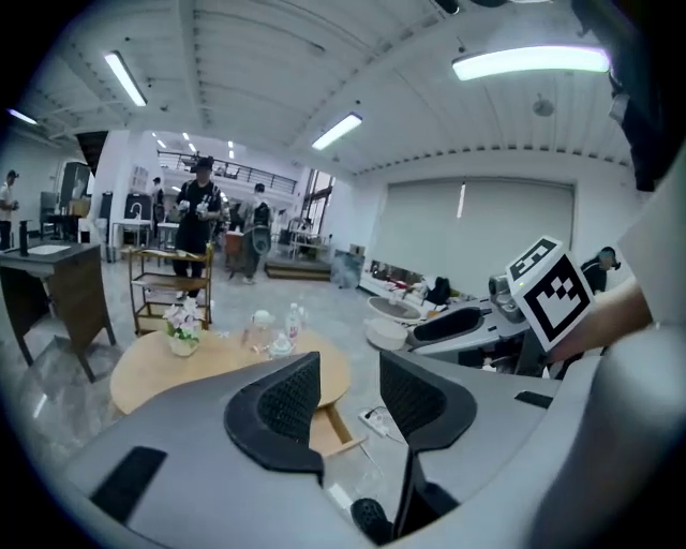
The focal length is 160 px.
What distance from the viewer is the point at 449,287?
90.26 inches

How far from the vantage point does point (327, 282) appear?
12.214 feet

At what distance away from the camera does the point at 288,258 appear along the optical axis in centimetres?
406.5

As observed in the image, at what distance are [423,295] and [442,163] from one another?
2.294 metres

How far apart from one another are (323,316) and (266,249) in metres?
1.441

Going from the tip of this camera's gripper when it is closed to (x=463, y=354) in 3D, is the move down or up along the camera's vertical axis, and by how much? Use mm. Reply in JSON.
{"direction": "down", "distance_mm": 24}

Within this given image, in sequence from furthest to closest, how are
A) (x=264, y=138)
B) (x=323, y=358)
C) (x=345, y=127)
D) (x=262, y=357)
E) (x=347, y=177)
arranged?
(x=347, y=177), (x=264, y=138), (x=345, y=127), (x=323, y=358), (x=262, y=357)

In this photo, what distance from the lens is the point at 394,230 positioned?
128.10 inches

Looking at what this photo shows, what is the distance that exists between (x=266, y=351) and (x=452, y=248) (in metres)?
2.831

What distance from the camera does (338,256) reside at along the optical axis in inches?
141.95

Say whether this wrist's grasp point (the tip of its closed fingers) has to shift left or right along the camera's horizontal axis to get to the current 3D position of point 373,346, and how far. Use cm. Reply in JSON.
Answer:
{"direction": "right", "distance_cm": 27.2}

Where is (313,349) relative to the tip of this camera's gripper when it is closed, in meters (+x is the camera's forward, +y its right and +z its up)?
(0.655, -0.178, -0.332)

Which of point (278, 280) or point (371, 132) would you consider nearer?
point (371, 132)

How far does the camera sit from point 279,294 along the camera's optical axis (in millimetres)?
2447

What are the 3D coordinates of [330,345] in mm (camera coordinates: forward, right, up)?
(826, -89, -393)

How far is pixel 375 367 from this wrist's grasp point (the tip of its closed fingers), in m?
1.474

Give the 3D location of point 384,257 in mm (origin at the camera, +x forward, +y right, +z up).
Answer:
(3445, 798, 323)

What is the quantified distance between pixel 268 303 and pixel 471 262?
3.034 m

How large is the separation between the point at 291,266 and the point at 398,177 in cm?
299.6

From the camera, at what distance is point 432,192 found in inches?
103.28

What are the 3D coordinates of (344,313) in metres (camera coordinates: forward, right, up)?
(2.322, -0.039, -0.597)

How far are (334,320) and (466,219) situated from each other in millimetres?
2549

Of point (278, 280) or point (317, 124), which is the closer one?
point (317, 124)

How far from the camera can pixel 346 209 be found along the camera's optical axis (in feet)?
13.973

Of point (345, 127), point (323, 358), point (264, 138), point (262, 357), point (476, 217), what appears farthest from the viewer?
point (264, 138)

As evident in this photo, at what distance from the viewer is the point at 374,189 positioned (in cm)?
351.2

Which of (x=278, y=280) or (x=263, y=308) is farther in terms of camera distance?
(x=278, y=280)
